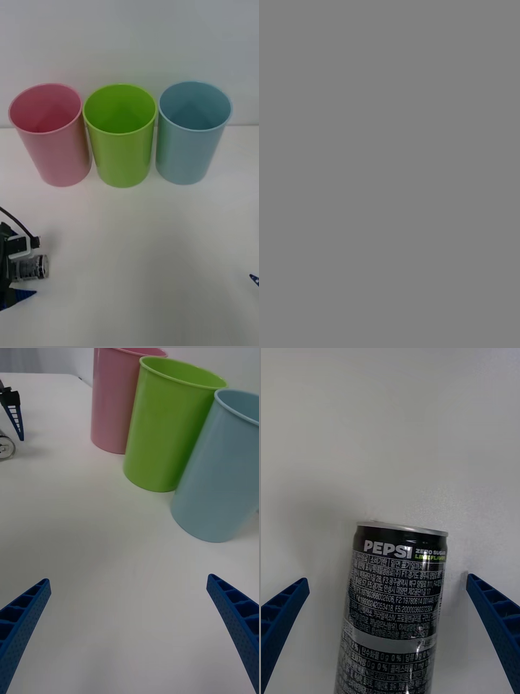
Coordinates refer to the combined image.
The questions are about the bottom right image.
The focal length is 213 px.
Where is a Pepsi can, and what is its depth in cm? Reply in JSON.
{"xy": [394, 612], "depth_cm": 9.7}
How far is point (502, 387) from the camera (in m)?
0.141
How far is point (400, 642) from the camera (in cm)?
9.6
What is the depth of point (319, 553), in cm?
14.7
